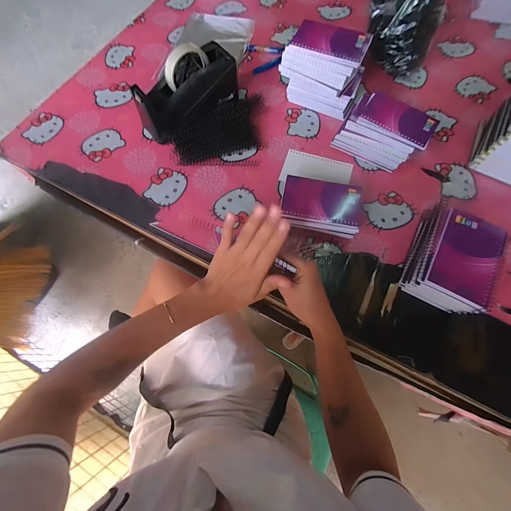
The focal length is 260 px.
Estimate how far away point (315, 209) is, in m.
0.425
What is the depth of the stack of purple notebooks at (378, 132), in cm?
50.2
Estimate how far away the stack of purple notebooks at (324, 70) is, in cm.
51.7
